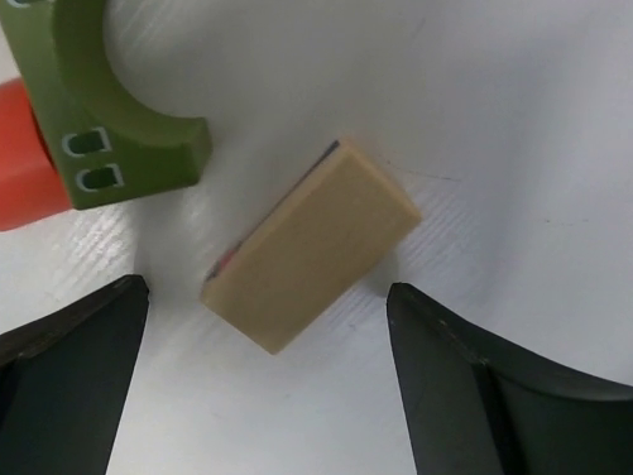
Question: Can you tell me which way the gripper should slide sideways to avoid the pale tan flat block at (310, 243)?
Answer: left

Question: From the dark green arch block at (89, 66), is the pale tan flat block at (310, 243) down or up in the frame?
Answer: down

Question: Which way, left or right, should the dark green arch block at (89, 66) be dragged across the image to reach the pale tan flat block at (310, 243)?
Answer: right

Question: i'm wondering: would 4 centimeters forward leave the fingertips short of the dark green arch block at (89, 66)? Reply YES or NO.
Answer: NO

